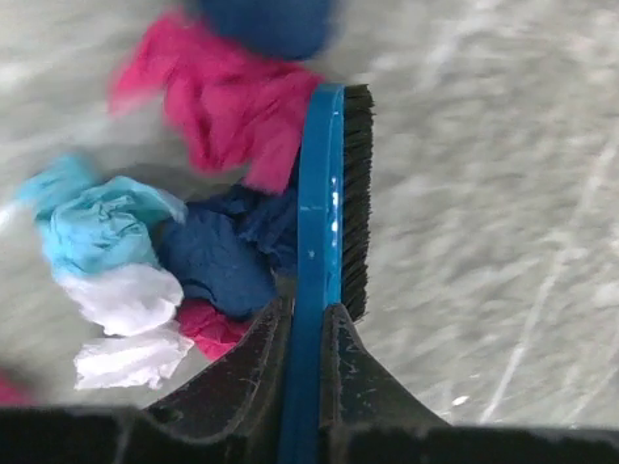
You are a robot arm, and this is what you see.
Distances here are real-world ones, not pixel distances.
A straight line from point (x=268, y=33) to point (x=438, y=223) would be 117 mm long.
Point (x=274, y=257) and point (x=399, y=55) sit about 87 mm from each other.
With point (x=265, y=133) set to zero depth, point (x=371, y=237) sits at 46 mm.
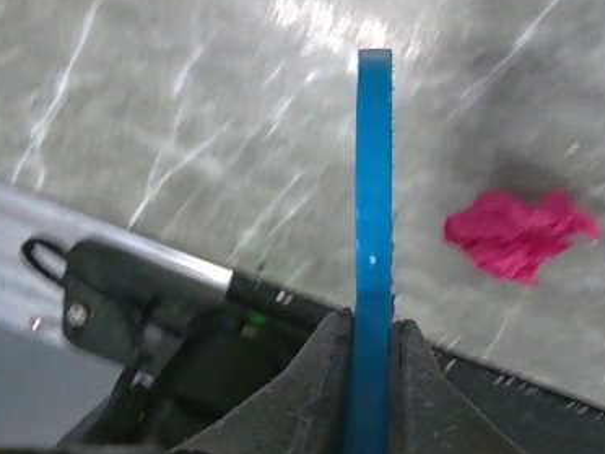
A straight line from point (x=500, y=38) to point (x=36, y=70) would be 206 mm long.
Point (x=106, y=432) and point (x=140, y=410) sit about 20 mm from each other.
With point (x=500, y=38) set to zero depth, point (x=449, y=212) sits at 41 mm.
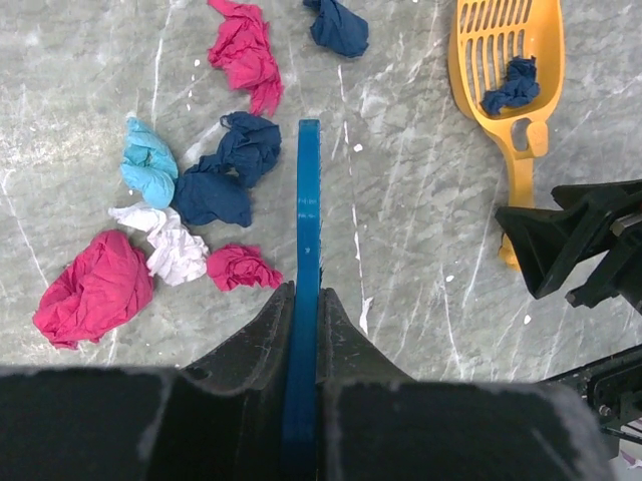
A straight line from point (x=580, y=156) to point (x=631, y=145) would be 71 mm long.
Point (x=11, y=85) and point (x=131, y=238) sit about 111 mm from each other.
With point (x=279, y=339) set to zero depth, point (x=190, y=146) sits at 197 mm.
